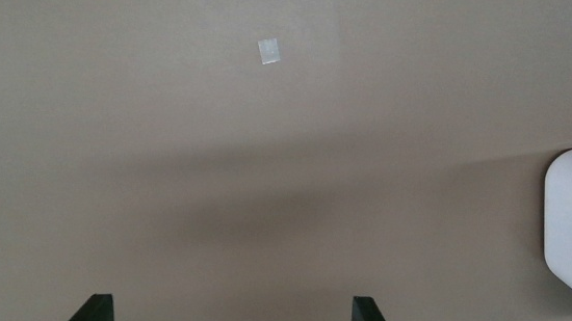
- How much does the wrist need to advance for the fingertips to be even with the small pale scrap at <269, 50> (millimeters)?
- Roughly 374 millimeters ahead of the tips.
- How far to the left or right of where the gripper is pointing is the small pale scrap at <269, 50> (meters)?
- It's 0.022 meters to the right.
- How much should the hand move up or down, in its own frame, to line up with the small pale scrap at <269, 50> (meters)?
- Move 0.163 meters up.
